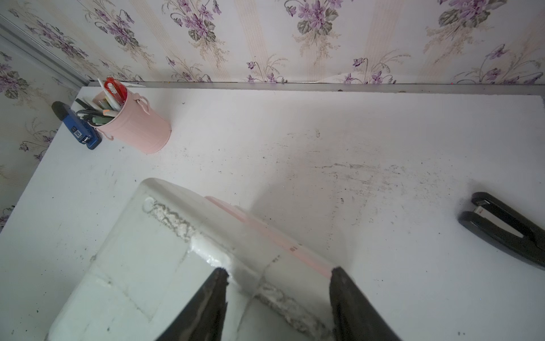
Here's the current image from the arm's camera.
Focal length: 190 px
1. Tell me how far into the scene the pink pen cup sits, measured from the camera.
38.7 centimetres.
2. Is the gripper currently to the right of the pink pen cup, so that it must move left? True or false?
True.
